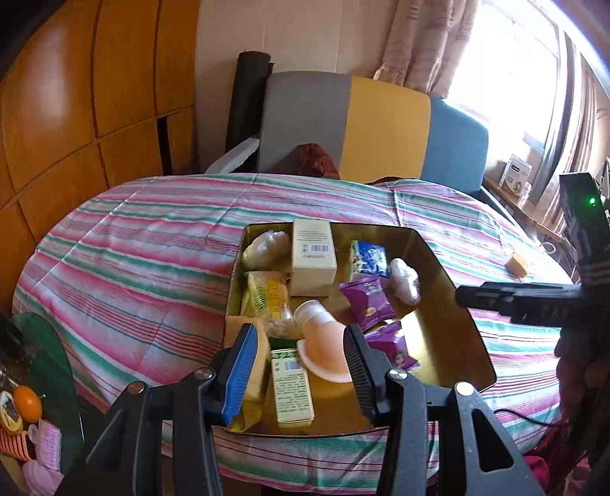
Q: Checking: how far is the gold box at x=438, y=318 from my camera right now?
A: approximately 11.3 in
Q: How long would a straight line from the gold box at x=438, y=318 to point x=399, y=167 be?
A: approximately 34.1 in
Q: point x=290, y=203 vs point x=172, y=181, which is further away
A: point x=172, y=181
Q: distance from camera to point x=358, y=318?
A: approximately 10.3 in
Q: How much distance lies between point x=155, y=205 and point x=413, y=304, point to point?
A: approximately 22.1 in
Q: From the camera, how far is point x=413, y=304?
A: approximately 11.2 in
